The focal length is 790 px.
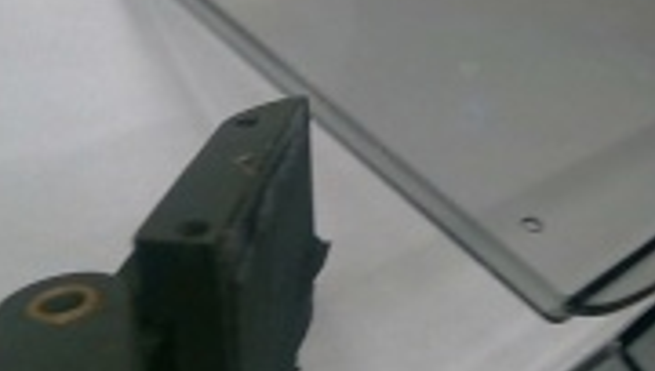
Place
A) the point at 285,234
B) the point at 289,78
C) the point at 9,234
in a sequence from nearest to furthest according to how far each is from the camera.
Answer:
the point at 285,234
the point at 9,234
the point at 289,78

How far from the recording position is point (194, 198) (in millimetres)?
80

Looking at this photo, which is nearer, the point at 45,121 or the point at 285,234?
the point at 285,234

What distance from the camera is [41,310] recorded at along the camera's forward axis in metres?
0.071

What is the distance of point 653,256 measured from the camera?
98 mm

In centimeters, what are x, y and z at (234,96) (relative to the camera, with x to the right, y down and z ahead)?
(-1.8, -1.8, 15.9)

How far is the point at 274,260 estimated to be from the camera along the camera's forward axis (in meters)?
0.086

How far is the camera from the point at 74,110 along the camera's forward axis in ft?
0.472

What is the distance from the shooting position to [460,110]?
0.173 meters

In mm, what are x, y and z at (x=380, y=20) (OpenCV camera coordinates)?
(13, -40, 187)

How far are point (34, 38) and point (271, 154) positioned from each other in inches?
3.17

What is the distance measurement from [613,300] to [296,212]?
4.6cm

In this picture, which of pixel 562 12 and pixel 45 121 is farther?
pixel 562 12

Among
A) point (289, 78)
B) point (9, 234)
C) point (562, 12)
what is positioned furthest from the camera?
point (562, 12)

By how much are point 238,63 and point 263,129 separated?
72mm

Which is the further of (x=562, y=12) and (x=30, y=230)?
(x=562, y=12)

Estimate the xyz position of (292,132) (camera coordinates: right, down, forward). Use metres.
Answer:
(-0.004, -0.006, 0.096)

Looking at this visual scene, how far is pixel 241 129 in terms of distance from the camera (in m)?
0.097

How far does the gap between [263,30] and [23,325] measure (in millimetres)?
113

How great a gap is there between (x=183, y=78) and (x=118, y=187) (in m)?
0.030

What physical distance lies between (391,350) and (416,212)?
32mm

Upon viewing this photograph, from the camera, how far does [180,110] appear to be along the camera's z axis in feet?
0.500

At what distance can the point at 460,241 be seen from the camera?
154 millimetres
